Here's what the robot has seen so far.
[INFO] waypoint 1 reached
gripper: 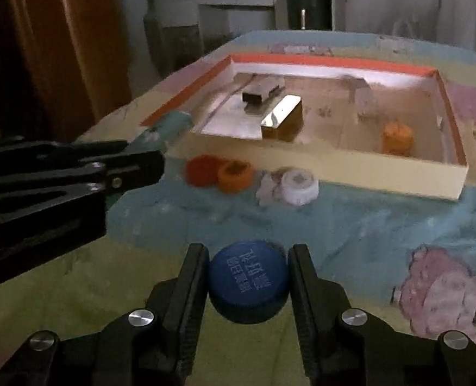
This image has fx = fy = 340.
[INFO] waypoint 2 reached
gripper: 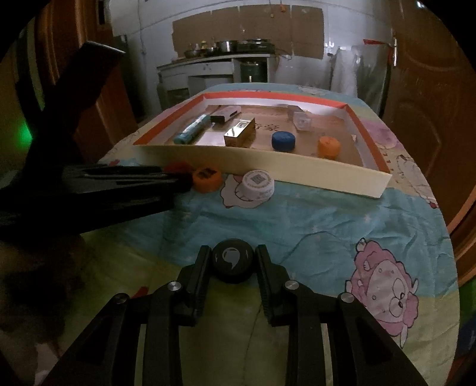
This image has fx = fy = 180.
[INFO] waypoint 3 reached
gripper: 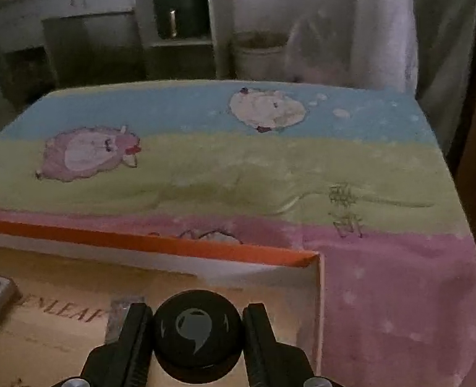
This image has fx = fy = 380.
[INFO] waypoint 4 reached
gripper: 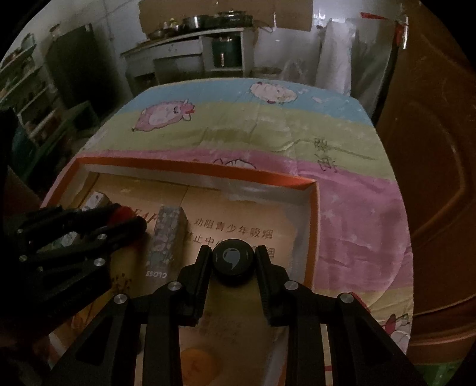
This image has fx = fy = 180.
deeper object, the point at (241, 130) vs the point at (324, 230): the point at (241, 130)
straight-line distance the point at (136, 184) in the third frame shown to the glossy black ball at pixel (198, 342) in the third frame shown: 23.7 centimeters
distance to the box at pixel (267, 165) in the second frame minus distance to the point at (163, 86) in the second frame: -149.5 centimeters
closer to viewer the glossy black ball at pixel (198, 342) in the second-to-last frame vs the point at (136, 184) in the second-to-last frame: the glossy black ball at pixel (198, 342) in the second-to-last frame
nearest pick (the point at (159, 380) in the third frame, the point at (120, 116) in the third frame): the point at (159, 380) in the third frame
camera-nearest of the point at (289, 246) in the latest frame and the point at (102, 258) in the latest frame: the point at (102, 258) in the latest frame
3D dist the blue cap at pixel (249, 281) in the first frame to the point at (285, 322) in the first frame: 8.5 centimeters
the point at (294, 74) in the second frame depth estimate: 154.2 centimeters
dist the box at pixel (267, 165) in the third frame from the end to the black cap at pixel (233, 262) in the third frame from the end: 9.7 centimeters
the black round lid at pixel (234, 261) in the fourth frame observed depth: 11.3 centimeters
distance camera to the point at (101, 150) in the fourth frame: 24.0 centimeters
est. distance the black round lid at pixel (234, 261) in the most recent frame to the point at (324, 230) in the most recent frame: 8.2 centimeters
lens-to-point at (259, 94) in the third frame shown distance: 45.1 centimeters
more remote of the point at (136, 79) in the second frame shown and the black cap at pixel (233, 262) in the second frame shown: the point at (136, 79) in the second frame shown
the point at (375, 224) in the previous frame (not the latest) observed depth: 27.6 centimeters
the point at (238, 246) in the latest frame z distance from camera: 11.9 centimeters
